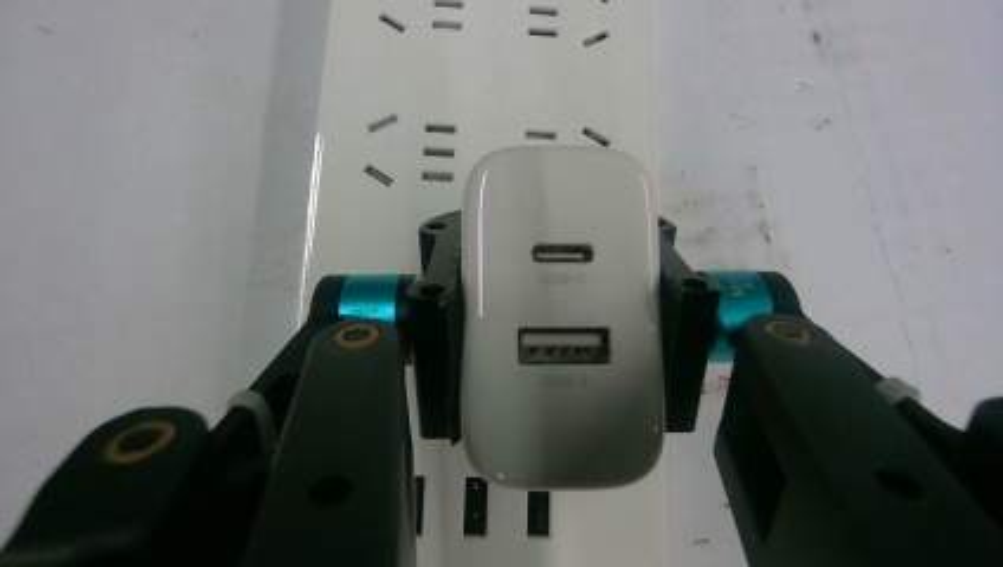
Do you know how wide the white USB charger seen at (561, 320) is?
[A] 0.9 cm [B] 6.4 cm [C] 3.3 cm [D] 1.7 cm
[C] 3.3 cm
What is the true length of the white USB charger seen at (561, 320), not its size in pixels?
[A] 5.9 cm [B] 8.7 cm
[A] 5.9 cm
